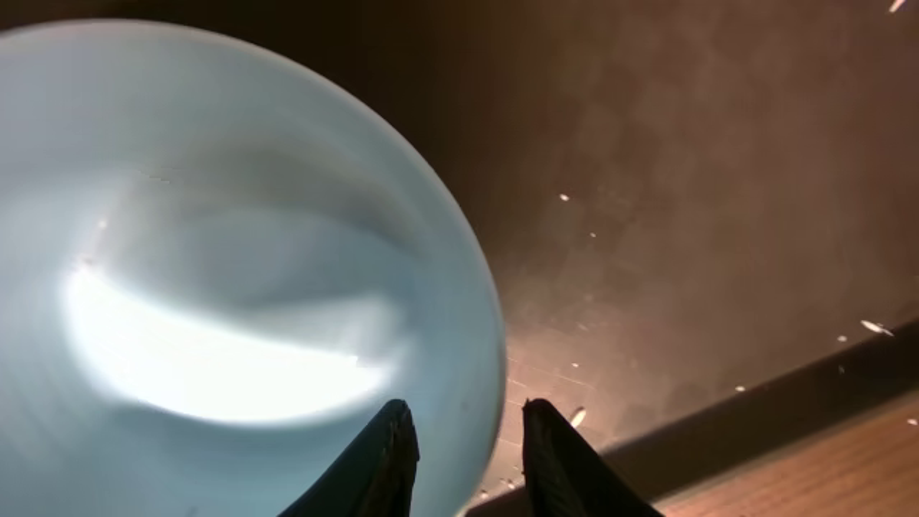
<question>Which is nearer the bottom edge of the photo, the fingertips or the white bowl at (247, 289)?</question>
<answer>The fingertips.</answer>
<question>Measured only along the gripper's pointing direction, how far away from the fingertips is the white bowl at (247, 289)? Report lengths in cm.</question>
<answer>About 3.1 cm.</answer>
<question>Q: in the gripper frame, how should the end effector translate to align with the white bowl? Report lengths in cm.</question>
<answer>Left: 5.3 cm, then up: 1.4 cm.</answer>
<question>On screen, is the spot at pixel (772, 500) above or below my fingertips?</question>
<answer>Below.</answer>
